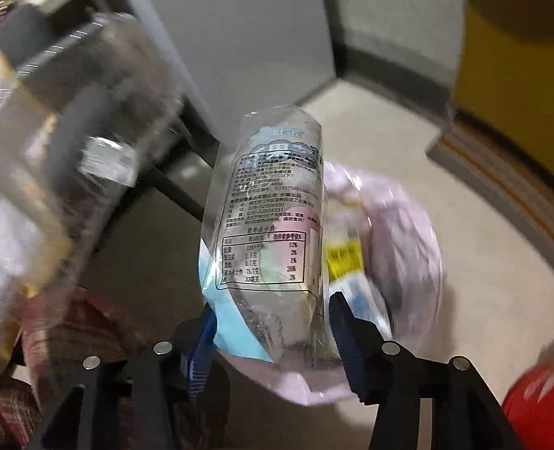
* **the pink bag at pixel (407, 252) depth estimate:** 27 centimetres
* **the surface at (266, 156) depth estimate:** 13 centimetres
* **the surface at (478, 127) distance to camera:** 58 centimetres
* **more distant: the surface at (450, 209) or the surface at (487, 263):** The surface at (450, 209)
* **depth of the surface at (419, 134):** 64 centimetres
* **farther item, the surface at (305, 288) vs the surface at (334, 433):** The surface at (334, 433)
